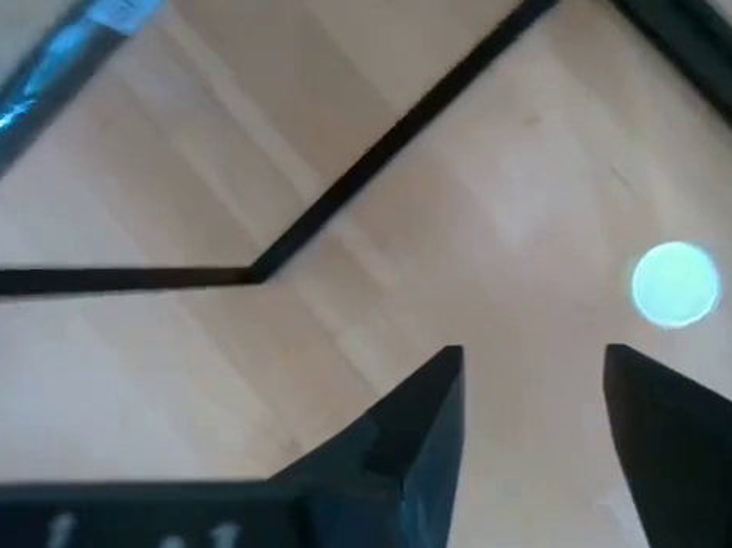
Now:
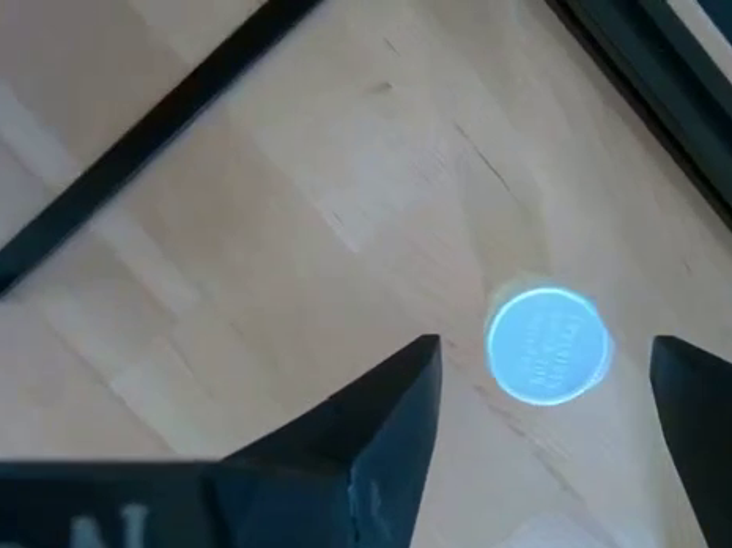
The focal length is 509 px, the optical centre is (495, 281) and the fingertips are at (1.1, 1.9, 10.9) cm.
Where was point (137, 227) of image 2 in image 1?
[360, 228]
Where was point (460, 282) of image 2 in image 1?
[595, 264]
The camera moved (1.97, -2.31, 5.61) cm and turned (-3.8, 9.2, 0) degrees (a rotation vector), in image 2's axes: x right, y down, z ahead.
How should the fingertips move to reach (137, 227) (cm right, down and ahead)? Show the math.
Same point in image 1: (360, 228)
Lens distortion: small
Without the rotation = (360, 228) rotated by (3.8, -9.2, 0) degrees = (266, 189)
Shift in x = 266 - 137 = 129 px
Pixels from centre = 266 - 495 = -229 px
Depth = (focal length * move right - pixels from centre * move ahead) / shift = (509 * 1.97 - (-229) * 5.61) / 129 = (1002.73 - (-1284.69)) / 129 = 2287.42 / 129 = 17.7 cm
Right of the camera ~ -12.6 cm
Down from the camera ~ -1.9 cm
Offset = (right, down, depth) - fingertips = (-12.6, -1.9, 17.7) - (1.1, 1.9, 10.9) = (-13.7, -3.8, 6.8) cm
Would the fingertips close on that exact spot? no
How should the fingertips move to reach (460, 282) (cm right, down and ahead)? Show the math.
Same point in image 1: (595, 264)
Lens distortion: small
Without the rotation = (595, 264) rotated by (3.8, -9.2, 0) degrees = (512, 231)
Shift in x = 512 - 460 = 52 px
Pixels from centre = 512 - 495 = 17 px
Depth = (focal length * move right - pixels from centre * move ahead) / shift = (509 * 1.97 - 17 * 5.61) / 52 = (1002.73 - 95.37) / 52 = 907.36 / 52 = 17.4 cm
Right of the camera = (x - centre x) * depth / focal length = (460 - 495) * 17.4 / 509 = -1.2 cm
Down from the camera = (y - centre y) * depth / focal length = (282 - 281) * 17.4 / 509 = 0.0 cm
Offset = (right, down, depth) - fingertips = (-1.2, 0.0, 17.4) - (1.1, 1.9, 10.9) = (-2.3, -1.9, 6.5) cm
Would the fingertips close on that exact spot? no
